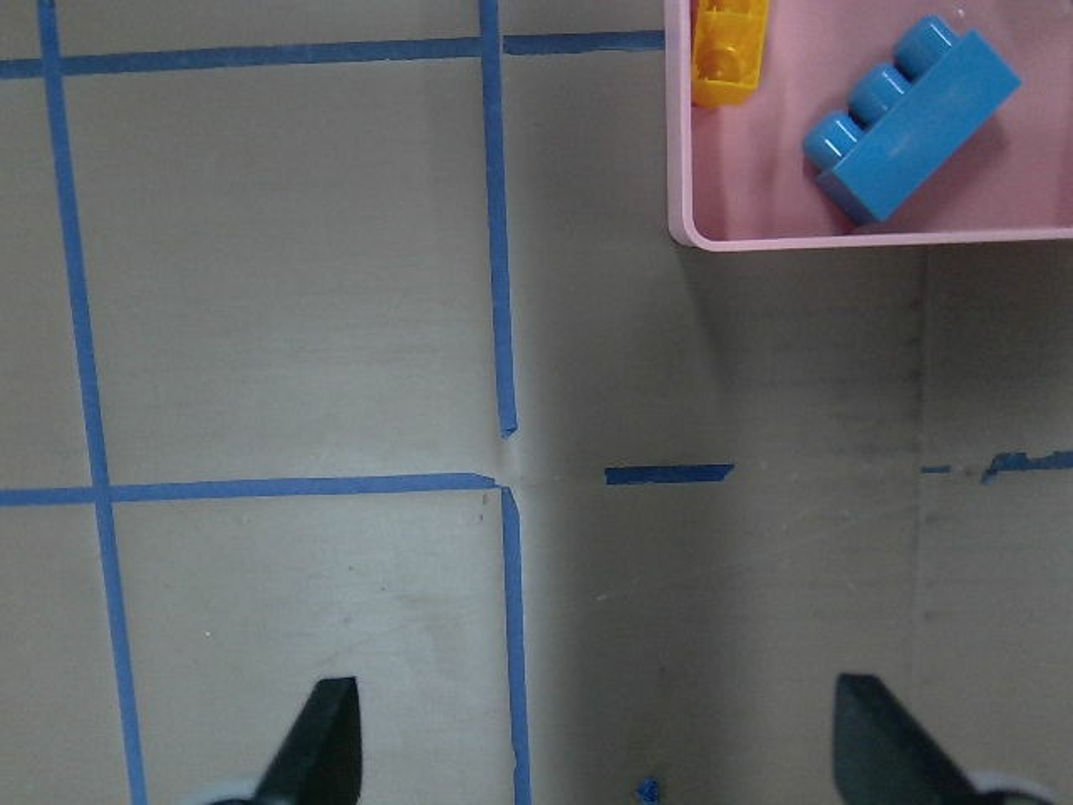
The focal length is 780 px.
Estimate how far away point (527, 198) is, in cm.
43.0
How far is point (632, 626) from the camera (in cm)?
46.3
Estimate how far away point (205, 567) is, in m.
0.46
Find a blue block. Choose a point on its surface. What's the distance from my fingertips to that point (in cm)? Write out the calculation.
Where the fingertips would meet: pixel (601, 684), depth: about 16.0 cm
Blue block: pixel (914, 109), depth: about 38.6 cm
Forward = object depth - fingertip depth = 38.6 - 16.0 = 22.6 cm
Right of the fingertips: about 17.3 cm
Down from the fingertips: about -20.5 cm
Straight-line distance = sqrt(forward^2 + right^2 + down^2) = sqrt(22.6^2 + 17.3^2 + (-20.5)^2) = 35.1 cm
